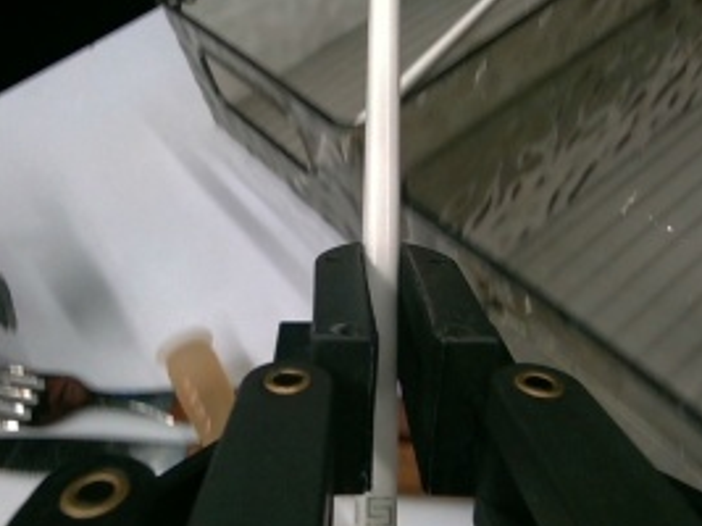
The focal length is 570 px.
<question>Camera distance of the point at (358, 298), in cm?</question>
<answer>About 8.5 centimetres.</answer>
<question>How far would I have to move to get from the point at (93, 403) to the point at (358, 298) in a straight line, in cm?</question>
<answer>About 17.3 centimetres.</answer>
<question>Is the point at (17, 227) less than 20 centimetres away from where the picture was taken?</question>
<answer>No.</answer>
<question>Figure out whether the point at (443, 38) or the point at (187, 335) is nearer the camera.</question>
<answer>The point at (187, 335).</answer>
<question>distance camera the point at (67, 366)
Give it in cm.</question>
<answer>About 23.3 centimetres.</answer>
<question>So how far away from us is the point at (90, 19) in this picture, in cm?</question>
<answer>About 46.6 centimetres.</answer>
